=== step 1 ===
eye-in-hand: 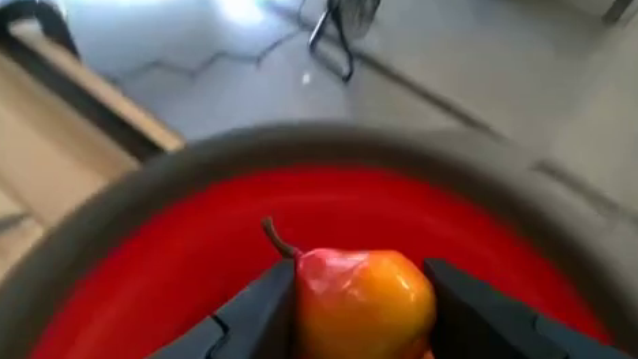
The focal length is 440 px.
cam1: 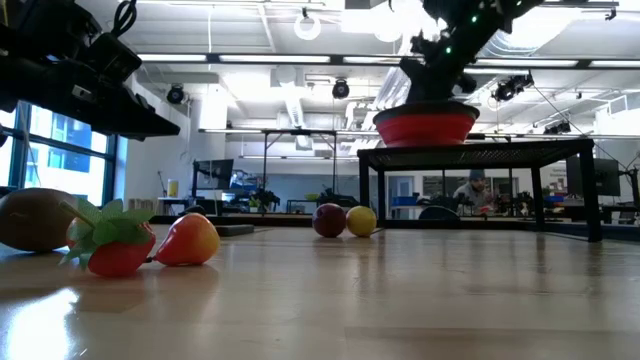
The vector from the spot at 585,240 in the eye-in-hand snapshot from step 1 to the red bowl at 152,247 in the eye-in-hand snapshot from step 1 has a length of 5.6 inches.
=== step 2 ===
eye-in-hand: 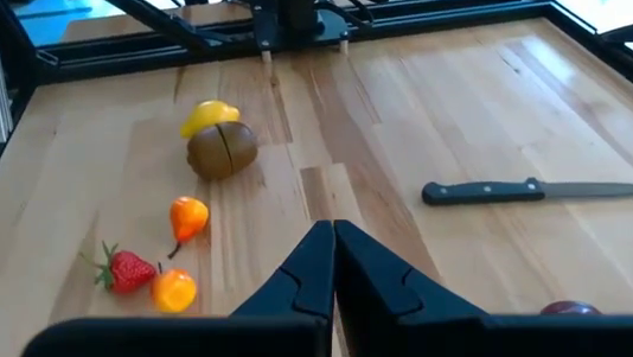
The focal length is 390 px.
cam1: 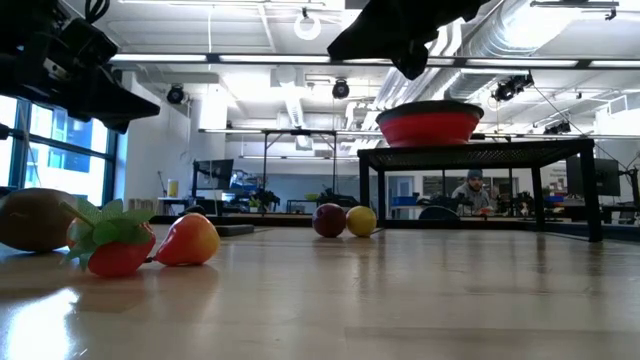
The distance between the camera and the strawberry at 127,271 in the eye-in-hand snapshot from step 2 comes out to 11.1 inches.
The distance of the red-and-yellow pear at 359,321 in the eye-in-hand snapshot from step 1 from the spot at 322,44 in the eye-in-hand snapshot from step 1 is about 79.0 inches.
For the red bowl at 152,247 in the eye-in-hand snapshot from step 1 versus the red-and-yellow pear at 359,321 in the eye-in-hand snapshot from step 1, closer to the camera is the red-and-yellow pear.
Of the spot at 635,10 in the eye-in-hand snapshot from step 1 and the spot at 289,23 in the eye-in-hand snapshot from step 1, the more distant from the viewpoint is the spot at 635,10 in the eye-in-hand snapshot from step 1.
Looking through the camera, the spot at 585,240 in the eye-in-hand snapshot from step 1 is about 5.6 inches away.
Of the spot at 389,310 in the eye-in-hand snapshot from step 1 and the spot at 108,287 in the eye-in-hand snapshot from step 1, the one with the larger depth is the spot at 108,287 in the eye-in-hand snapshot from step 1.
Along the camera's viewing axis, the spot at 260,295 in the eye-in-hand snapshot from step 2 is 2.5 inches out.
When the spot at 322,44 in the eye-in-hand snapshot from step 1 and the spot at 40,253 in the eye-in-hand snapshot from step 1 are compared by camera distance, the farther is the spot at 322,44 in the eye-in-hand snapshot from step 1.
